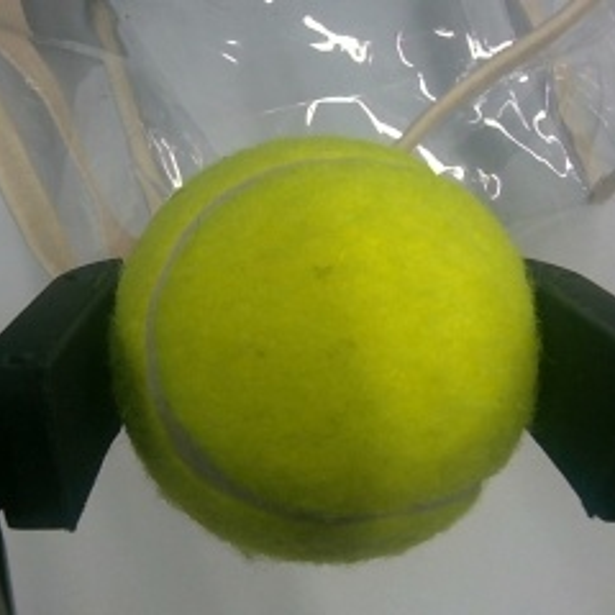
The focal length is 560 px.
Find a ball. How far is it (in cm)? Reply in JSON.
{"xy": [326, 349], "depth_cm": 7.3}
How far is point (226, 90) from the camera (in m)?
0.332
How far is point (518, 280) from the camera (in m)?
0.088
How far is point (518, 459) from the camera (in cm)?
30.0
